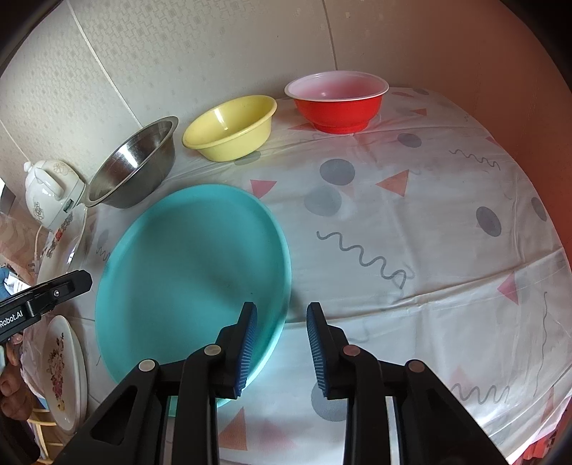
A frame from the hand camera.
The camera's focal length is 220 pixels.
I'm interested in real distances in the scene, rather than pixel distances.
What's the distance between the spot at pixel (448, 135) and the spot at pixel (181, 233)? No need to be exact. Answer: 12 in
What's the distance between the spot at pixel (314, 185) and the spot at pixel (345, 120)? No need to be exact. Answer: 3 in
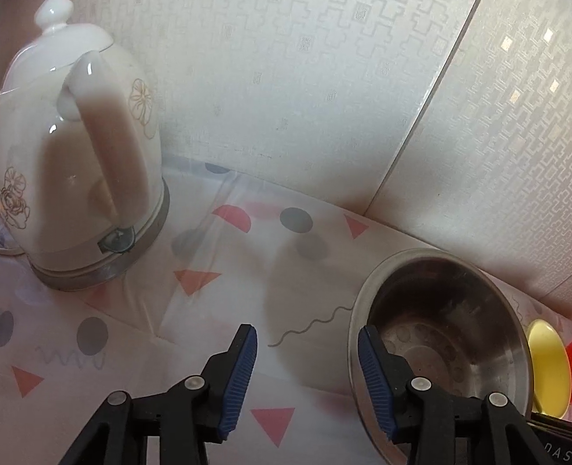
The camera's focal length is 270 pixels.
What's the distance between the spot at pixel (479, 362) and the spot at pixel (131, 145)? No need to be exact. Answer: 12 in
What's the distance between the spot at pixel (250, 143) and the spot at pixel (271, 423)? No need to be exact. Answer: 9 in
